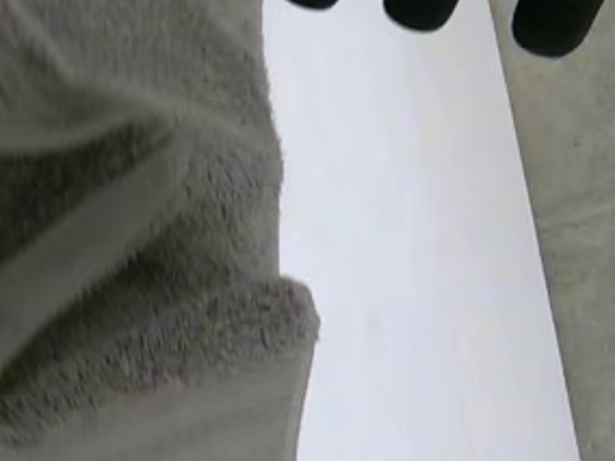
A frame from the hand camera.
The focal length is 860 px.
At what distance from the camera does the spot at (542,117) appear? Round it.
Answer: 26in
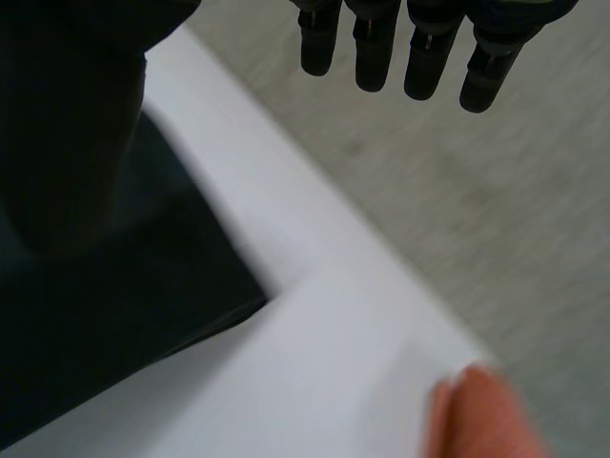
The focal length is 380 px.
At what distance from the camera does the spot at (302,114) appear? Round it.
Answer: 25in
